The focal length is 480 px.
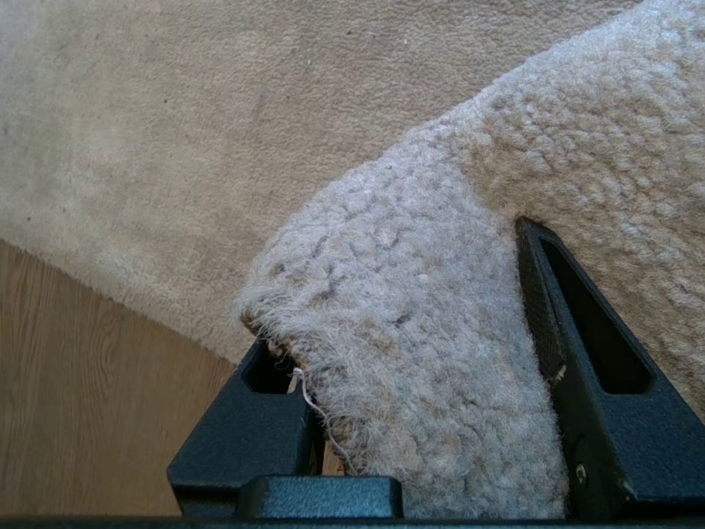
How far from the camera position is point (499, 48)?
0.28 metres

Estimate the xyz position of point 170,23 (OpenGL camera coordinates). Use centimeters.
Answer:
(-16.7, 22.2, -45.3)

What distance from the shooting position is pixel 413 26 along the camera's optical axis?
0.32 meters

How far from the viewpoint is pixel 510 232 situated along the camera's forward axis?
0.406ft

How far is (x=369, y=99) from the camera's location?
1.109ft

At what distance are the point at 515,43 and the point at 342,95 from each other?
0.13 metres

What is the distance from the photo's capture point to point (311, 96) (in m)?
0.36

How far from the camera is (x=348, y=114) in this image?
0.35 m

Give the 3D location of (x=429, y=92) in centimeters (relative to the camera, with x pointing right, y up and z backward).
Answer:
(5.1, 11.3, -31.2)

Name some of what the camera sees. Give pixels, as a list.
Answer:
- rug (417, 382)

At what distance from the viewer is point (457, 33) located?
0.30m

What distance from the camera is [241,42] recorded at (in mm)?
401
